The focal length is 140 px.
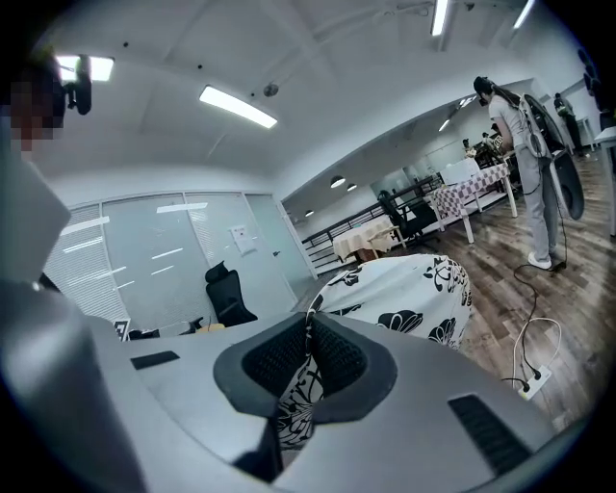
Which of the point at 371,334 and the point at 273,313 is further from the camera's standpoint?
the point at 273,313

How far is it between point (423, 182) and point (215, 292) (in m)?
3.827

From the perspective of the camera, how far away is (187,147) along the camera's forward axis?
1814 mm

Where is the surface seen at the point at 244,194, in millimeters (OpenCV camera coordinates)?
(-1317, -997, 2798)

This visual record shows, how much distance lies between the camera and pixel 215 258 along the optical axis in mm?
1831

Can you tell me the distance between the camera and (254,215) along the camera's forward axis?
283.5 cm

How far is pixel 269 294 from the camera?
2.351m

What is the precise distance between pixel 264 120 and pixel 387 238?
2.566 meters

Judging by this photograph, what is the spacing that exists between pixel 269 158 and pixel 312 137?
1.264 metres

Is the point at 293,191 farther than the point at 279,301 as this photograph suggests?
Yes

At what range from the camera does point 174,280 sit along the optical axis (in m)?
1.284

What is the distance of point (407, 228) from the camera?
6.194 ft

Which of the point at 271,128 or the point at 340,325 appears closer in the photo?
the point at 340,325

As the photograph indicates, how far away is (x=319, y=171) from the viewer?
3.122 meters

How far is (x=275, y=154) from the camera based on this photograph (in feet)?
11.160

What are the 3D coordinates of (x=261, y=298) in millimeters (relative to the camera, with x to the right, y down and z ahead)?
(-751, 897, 2177)

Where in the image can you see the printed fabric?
(403, 293)

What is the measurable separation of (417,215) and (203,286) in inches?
121.98
